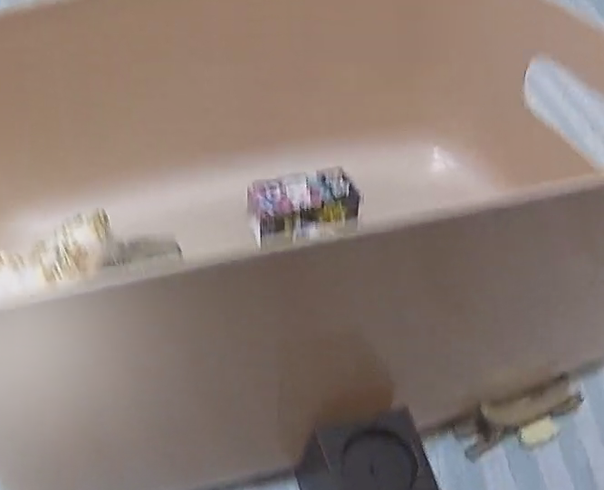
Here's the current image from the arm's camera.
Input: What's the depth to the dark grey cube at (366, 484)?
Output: 19.2cm.
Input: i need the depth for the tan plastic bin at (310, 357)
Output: 17.8cm.
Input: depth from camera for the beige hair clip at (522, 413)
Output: 24.8cm.
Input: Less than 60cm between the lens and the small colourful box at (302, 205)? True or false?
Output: True.
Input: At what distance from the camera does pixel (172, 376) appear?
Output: 16.5cm.
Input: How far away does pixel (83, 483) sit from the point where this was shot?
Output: 19.0cm.
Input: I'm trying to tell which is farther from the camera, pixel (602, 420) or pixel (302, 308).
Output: Pixel (602, 420).
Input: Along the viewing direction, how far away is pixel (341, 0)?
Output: 33.0cm.
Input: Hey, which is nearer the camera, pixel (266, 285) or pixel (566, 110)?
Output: Pixel (266, 285).
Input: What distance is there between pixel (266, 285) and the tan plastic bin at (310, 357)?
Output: 3.4cm.
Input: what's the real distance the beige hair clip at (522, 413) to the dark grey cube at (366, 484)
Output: 8.7cm.
